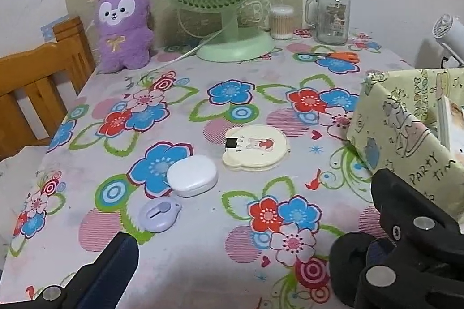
- Is the white oval case at (192, 176) or the cream round case at (256, 148) wider in reality?
- the cream round case
- Which way, left or right, should the yellow patterned box at (427, 157) be dragged across the image to reach the white oval case at (192, 176)?
- left
- Against the cream round case at (256, 148), is the yellow patterned box at (427, 157) positioned right or left in this shot?
- right
- To reach where the white oval case at (192, 176) sits, must the yellow patterned box at (427, 157) move closer to the camera or farther from the camera?
- farther
